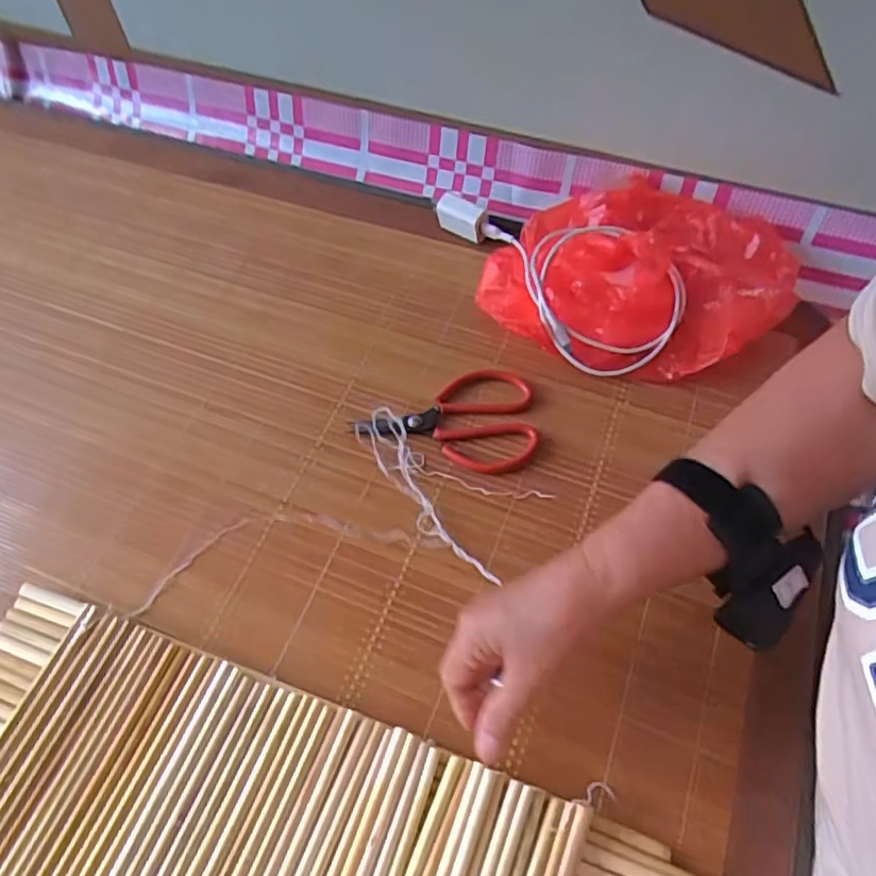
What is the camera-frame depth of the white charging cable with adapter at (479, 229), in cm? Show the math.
Opposite edges: (448, 192), (630, 374)
Actual size parallel to the image plane ≈ 24.1 cm
Size in pixels = sqrt((630 - 448)^2 + (374 - 192)^2) = 257 px
Focal length ≈ 640 px
Distance = focal length * actual size / size in pixels = 640 * 24.1 / 257 = 60.0 cm
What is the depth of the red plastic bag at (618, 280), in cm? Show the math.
Opposite edges: (522, 227), (784, 321)
Actual size parallel to the image plane ≈ 24.8 cm
Size in pixels = sqrt((784 - 522)^2 + (321 - 227)^2) = 278 px
Distance = focal length * actual size / size in pixels = 640 * 24.8 / 278 = 57.1 cm
